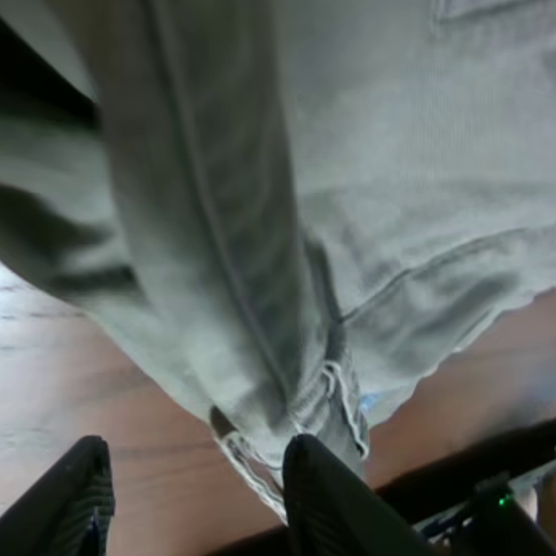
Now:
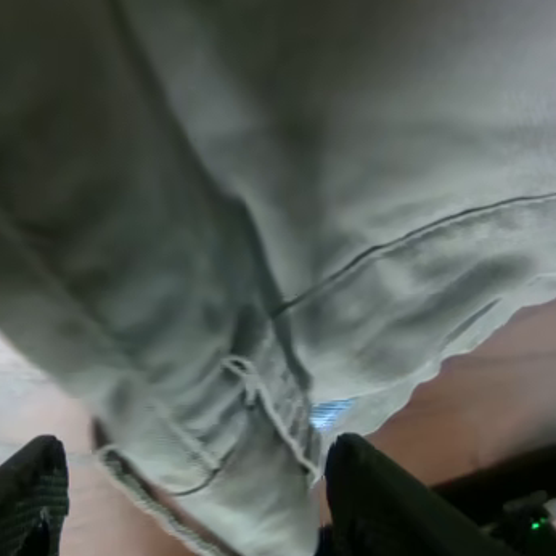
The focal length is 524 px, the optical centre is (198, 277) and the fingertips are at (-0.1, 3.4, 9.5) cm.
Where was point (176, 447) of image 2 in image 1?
[288, 431]
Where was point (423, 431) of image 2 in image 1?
[413, 420]
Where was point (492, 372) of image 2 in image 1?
[473, 366]
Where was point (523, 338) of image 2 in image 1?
[500, 336]
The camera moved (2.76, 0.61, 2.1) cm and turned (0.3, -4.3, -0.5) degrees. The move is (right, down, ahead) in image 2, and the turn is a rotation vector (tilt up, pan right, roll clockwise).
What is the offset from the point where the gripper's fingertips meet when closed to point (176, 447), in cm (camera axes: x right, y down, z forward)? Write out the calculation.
In image 1: (288, 431)
Lens distortion: small
Without the rotation = (288, 431) rotated by (-0.3, 4.3, 0.5) degrees = (328, 437)
Parallax in x = 328 − 176 = 152 px
Pixels from centre = 328 − 198 = 130 px
Depth = (focal length × move right − pixels from centre × move ahead) / parallax = (524 × 2.76 − 130 × 2.1) / 152 = (1446.24 − 273) / 152 = 1173.24 / 152 = 7.7 cm
Right of the camera = (x − centre x) × depth / focal length = (176 − 198) × 7.7 / 524 = -0.3 cm
Down from the camera = (y − centre y) × depth / focal length = (447 − 277) × 7.7 / 524 = 2.5 cm
Offset = (right, down, depth) − fingertips = (-0.3, 2.5, 7.7) − (-0.1, 3.4, 9.5) = (-0.2, -0.9, -1.8) cm
If I closed now, would that point be between the fingertips? maybe
